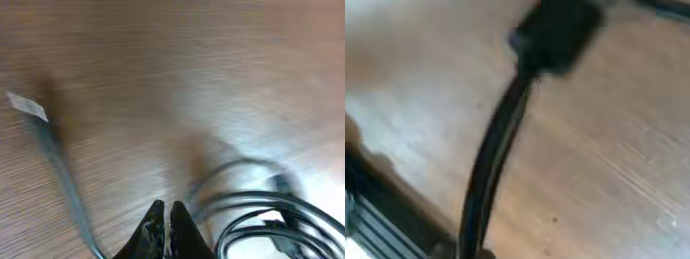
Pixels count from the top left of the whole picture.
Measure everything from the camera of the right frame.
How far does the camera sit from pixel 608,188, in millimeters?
237 mm or so.
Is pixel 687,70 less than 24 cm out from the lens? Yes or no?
yes
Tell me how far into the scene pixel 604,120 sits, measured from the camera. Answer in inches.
Looks like 8.6 in.
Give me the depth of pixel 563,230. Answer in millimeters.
Pixel 563,230 sits about 271 mm away.
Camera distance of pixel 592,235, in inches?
Roughly 10.2 in from the viewpoint.
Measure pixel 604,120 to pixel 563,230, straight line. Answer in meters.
Somewhere around 0.083 m.
